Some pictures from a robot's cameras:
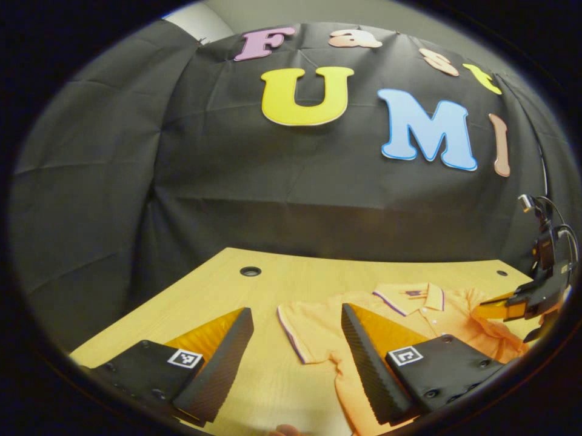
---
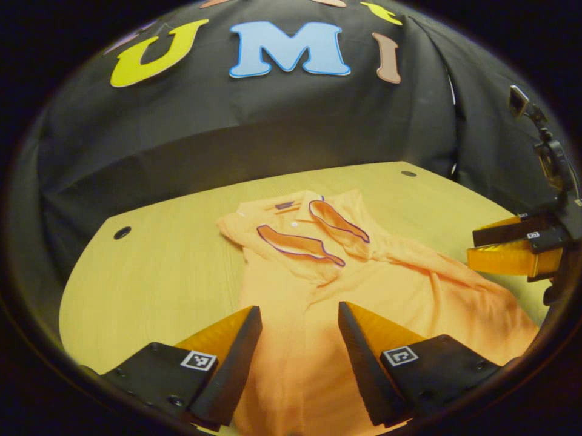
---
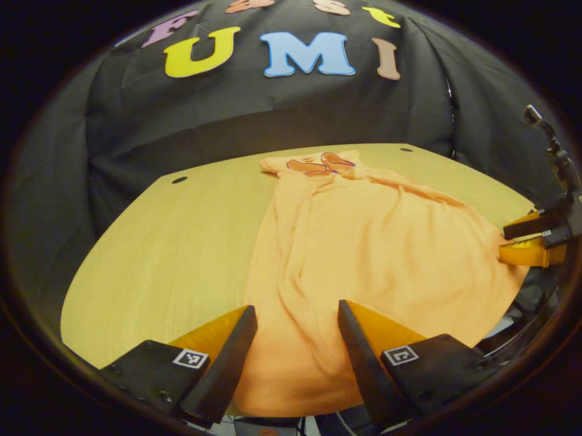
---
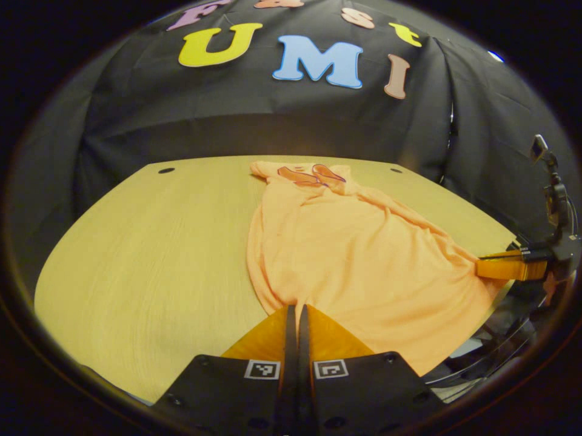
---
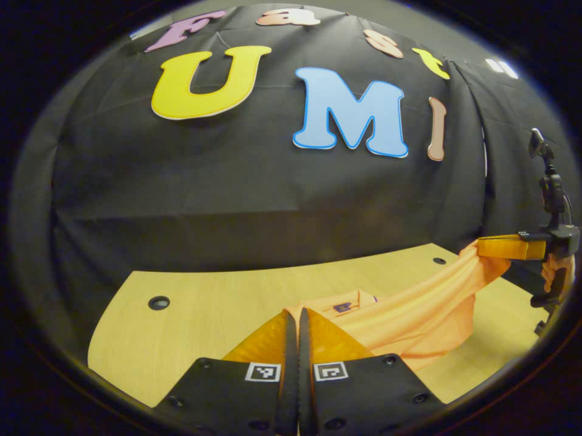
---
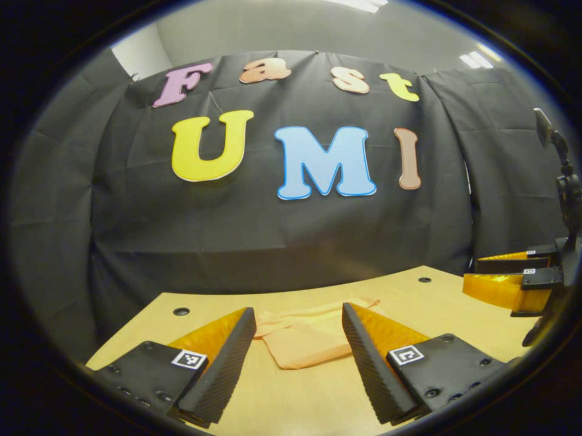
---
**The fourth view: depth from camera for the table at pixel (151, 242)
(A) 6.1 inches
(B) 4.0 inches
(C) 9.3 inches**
C

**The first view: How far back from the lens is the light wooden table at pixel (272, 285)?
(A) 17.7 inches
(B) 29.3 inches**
A

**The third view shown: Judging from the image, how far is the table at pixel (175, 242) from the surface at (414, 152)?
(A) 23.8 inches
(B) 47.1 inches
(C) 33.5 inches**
C

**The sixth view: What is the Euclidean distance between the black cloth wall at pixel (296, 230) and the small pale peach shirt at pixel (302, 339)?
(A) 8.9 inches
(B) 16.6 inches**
B

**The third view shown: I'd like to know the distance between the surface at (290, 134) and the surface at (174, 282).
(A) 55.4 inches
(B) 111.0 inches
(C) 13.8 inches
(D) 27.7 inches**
D

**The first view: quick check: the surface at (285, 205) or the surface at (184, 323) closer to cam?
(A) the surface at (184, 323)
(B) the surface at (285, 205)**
A

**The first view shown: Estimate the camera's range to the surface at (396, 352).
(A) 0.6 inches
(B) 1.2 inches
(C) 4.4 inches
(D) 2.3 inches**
D

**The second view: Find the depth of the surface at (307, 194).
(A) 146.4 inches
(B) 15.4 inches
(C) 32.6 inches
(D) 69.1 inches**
B

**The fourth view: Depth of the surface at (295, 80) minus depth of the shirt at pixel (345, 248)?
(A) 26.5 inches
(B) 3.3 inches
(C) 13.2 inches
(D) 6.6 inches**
C

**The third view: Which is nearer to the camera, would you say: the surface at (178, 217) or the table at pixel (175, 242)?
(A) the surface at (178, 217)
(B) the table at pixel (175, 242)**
B

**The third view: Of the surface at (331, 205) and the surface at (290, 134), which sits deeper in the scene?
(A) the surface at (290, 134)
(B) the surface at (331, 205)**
A

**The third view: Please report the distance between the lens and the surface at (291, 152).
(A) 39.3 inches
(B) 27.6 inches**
B

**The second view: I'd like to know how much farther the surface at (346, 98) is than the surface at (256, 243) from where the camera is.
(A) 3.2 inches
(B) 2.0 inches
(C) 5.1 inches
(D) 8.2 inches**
D

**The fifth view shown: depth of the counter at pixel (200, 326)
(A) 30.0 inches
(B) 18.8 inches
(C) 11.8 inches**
C

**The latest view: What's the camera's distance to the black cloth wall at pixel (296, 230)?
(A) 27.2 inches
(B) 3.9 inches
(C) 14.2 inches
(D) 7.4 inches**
A

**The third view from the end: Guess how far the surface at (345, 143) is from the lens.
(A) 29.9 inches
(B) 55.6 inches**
A

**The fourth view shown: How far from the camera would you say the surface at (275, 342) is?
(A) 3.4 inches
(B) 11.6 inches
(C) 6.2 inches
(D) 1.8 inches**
A

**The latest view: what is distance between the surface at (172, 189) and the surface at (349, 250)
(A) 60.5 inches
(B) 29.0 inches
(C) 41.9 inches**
B

